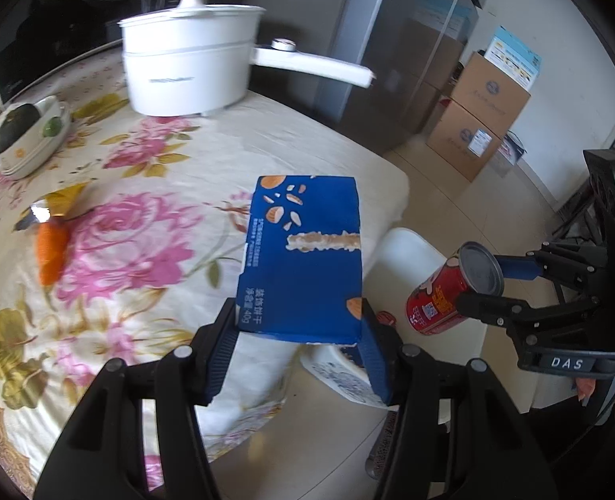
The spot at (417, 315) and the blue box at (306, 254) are 13.3 cm apart.
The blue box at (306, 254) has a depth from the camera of 11.3 cm.
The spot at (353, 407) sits 42.8 cm from the camera.
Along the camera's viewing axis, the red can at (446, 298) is 15.7 cm out.
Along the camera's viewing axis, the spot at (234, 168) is 26.1 cm out.
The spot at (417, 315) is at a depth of 19.0 cm.
